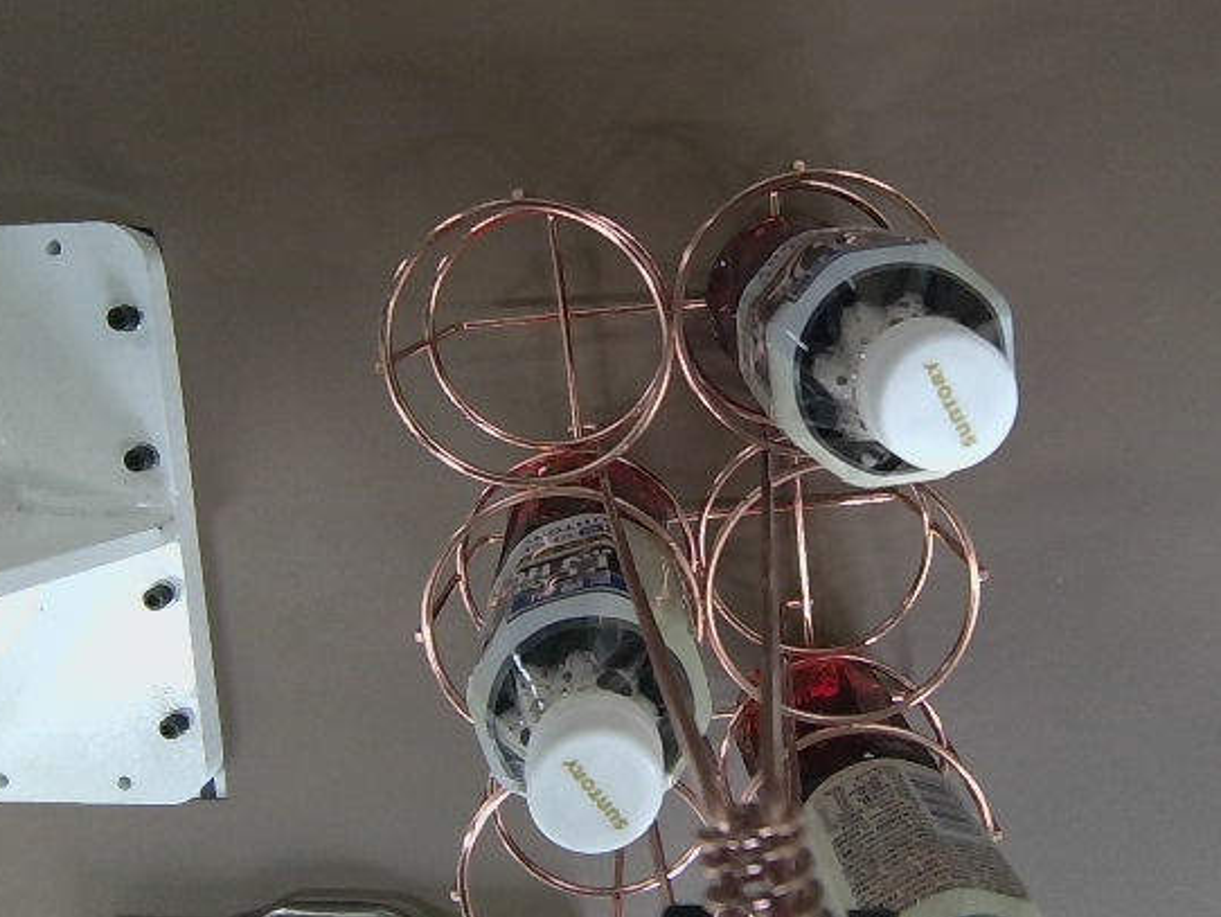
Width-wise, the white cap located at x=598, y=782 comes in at 32mm.
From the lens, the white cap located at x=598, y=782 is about 238mm away.
